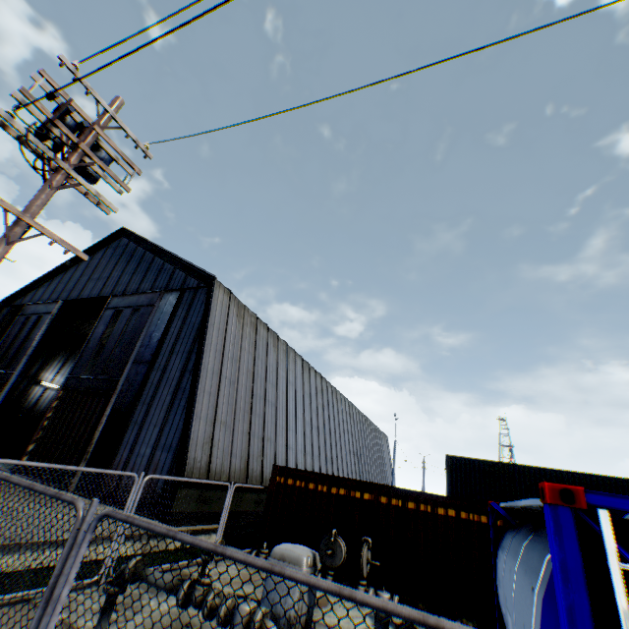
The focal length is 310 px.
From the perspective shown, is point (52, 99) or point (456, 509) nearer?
point (52, 99)

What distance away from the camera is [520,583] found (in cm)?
404

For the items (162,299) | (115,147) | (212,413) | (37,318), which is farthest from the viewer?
(37,318)

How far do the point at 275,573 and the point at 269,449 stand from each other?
17.0m

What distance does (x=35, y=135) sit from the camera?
21.0ft

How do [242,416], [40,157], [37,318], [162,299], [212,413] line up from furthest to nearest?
[37,318]
[162,299]
[242,416]
[212,413]
[40,157]

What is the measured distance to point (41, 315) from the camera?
75.3 ft

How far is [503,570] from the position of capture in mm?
5586

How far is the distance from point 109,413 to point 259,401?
294 inches

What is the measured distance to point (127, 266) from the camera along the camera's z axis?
21.9 metres

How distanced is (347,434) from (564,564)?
32.9m

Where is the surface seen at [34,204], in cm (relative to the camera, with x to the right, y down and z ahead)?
(-523, -205, 588)

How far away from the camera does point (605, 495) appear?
2.07 metres

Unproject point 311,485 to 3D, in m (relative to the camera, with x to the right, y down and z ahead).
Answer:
(-0.13, 6.32, 11.66)

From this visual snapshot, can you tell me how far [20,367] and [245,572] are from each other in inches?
820

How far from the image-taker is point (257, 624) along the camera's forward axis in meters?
3.65

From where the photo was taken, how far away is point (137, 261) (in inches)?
856

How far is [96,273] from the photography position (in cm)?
2314

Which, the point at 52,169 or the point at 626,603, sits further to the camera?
the point at 52,169

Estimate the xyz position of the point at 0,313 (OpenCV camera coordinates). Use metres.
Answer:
(-26.10, -0.12, 26.14)

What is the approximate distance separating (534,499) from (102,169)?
31.5ft

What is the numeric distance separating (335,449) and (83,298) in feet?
76.8

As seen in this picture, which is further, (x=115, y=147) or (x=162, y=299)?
(x=162, y=299)
